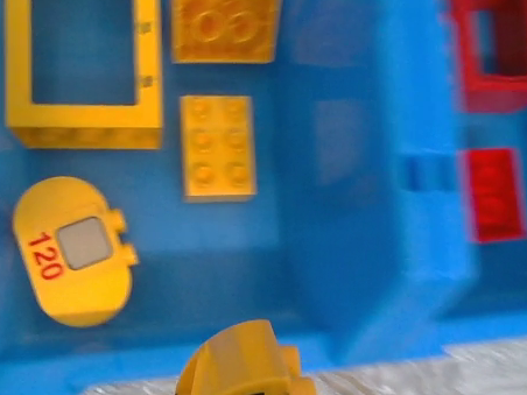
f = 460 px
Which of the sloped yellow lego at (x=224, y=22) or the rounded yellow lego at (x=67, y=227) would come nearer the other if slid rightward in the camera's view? the rounded yellow lego
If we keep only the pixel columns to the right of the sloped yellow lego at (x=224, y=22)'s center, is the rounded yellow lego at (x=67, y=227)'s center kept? no
